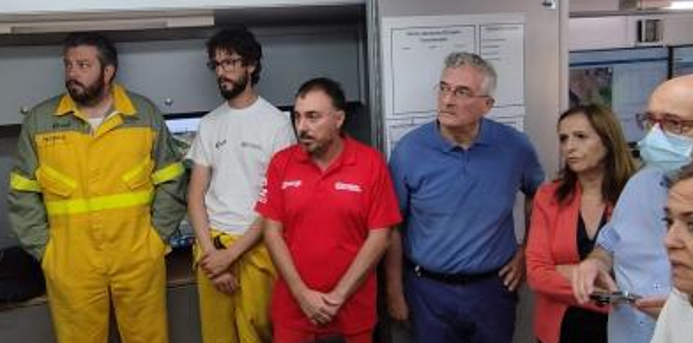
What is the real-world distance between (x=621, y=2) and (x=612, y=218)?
6.97 ft

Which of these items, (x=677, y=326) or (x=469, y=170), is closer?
(x=677, y=326)

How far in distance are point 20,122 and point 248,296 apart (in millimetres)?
1340

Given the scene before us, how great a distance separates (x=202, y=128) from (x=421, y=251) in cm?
108

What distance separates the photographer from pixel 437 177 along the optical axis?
7.70 ft

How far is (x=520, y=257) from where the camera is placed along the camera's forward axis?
2.49m

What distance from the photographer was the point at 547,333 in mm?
2201

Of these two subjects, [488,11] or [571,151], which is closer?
[571,151]

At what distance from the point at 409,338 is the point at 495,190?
845 mm

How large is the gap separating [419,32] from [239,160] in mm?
947

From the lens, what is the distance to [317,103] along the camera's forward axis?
7.36 ft

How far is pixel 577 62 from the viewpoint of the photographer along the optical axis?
3924 millimetres

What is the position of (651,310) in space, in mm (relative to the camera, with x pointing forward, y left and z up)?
(1723, -814, -367)

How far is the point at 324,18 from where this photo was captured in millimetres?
3017

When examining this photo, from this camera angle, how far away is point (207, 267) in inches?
98.7

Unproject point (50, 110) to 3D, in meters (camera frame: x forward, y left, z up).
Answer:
(2.44, 1.27, 0.26)

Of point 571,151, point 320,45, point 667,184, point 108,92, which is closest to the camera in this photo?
point 667,184

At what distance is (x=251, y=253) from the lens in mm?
2537

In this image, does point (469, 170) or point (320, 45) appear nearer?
point (469, 170)

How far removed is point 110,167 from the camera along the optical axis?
243 cm

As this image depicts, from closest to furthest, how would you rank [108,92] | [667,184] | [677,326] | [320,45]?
1. [677,326]
2. [667,184]
3. [108,92]
4. [320,45]

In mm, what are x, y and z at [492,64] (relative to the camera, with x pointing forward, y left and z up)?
(2661, -636, 477)

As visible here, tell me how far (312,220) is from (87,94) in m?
1.08
